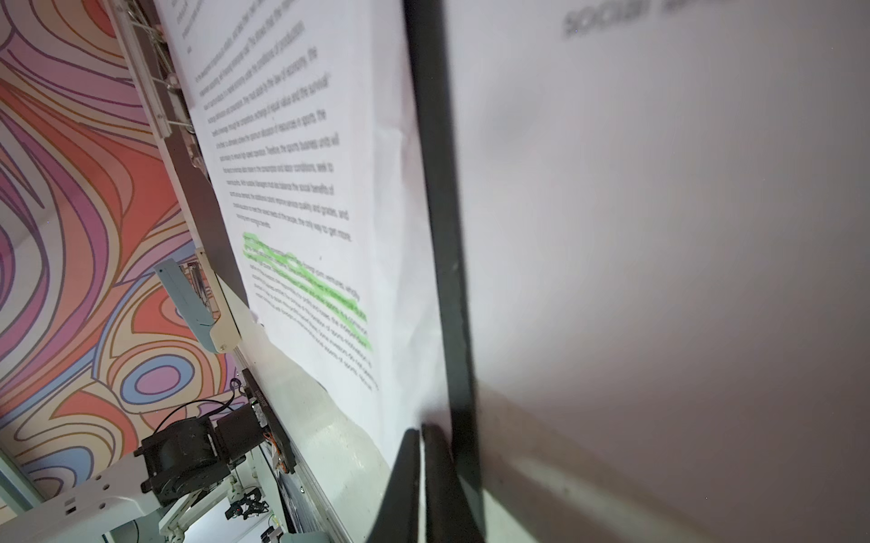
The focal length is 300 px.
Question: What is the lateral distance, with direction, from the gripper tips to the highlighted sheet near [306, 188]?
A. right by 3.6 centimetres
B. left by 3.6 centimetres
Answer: B. left by 3.6 centimetres

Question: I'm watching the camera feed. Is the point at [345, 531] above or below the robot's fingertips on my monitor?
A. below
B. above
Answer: A. below

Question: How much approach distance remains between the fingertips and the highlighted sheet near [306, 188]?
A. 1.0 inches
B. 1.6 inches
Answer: B. 1.6 inches

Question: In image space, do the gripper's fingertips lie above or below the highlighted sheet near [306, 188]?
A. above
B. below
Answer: B. below

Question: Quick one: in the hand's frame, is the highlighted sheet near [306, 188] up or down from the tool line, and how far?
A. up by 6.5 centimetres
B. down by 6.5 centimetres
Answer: A. up by 6.5 centimetres

